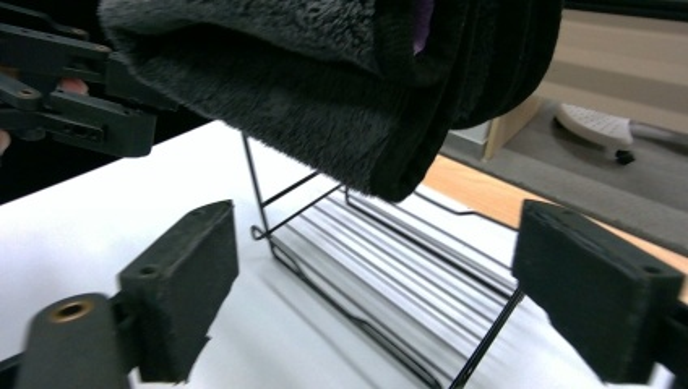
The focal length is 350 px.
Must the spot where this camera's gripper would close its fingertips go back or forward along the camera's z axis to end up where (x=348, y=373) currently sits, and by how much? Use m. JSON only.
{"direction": "forward", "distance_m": 0.142}

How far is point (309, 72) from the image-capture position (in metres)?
0.12

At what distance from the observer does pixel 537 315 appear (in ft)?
0.94

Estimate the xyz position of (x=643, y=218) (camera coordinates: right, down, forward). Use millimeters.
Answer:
(1048, 84, 1222)

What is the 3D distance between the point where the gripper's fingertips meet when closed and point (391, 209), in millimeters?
282

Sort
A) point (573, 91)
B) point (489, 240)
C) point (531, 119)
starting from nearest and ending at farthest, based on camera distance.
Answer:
point (489, 240)
point (573, 91)
point (531, 119)

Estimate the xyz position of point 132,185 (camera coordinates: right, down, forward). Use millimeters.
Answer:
(-266, -11, 442)

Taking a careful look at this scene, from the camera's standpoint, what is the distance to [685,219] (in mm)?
1206

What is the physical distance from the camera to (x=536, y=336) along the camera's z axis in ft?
0.89

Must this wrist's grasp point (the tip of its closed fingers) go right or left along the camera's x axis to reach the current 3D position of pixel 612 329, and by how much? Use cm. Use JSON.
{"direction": "right", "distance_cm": 4.6}

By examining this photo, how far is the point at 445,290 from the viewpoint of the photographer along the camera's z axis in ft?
1.00

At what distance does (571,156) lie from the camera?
4.991 ft

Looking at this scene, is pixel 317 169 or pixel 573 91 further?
pixel 573 91

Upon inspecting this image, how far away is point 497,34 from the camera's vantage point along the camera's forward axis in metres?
0.12

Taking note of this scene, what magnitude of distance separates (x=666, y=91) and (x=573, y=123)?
52.9 centimetres

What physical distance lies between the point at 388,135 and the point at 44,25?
0.728 feet

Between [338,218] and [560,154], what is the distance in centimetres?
151.6

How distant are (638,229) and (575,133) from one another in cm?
53.2

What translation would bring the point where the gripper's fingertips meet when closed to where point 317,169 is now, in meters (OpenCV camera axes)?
(-0.018, -0.015, 0.012)

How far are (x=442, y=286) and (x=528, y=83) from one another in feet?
0.70

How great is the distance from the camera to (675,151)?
4.957ft

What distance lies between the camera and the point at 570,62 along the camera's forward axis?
3.815 ft

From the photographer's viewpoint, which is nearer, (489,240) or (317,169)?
(317,169)

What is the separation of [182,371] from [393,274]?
266 mm

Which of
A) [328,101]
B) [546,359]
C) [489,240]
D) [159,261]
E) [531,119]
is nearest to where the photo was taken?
[159,261]

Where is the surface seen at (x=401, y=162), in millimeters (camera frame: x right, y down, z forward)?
(18, -10, 110)

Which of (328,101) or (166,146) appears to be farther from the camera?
(166,146)
